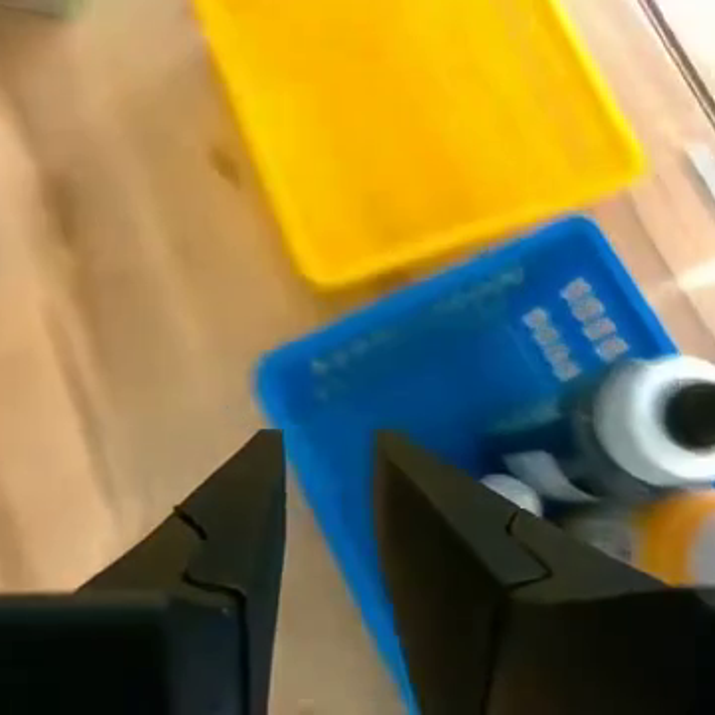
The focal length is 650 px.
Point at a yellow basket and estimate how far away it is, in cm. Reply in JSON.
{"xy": [437, 132], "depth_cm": 26.0}
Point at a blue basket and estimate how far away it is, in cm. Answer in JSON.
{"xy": [437, 360], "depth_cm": 23.6}
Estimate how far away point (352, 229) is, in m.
0.25
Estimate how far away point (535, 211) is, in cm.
19.1
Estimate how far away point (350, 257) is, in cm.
24.7
